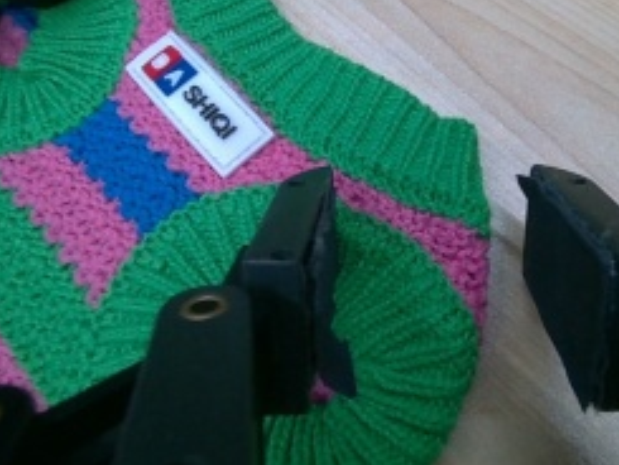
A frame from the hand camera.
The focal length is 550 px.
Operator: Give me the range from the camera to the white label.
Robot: Maybe 0.12 meters.
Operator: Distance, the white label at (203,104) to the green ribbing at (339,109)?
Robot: The distance is about 0.03 meters.
